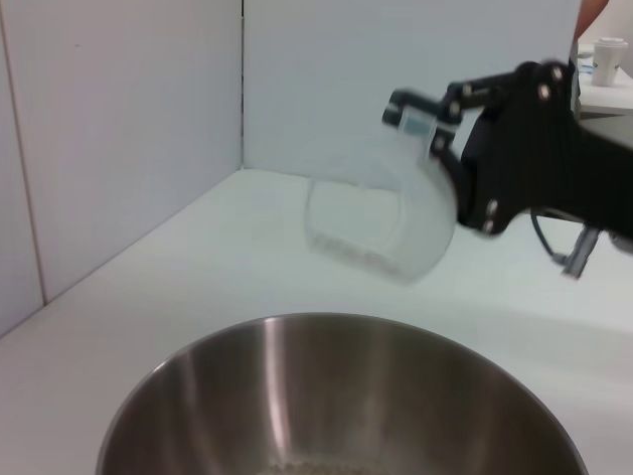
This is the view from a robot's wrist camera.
> Determine whether the spot at pixel [306, 71] is positioned at a distance of less than 1800 mm from the camera.
Yes
> If I'm looking through this camera, how far away is the spot at pixel [226, 294]? Tell me briefly.
The camera is 564 mm from the spot at pixel [226, 294].
> Range to the spot at pixel [180, 325]? Tell me briefly.
Approximately 516 mm.
> How much further away from here is the spot at pixel [103, 399] than the spot at pixel [533, 408]? Tell me briefly.
About 105 mm further away.
> Estimate the camera's range to the spot at pixel [467, 70]. Tell me briefly.
732 mm, roughly.
> Would you say the spot at pixel [229, 166] lies more than 340 mm from where the camera is?
Yes
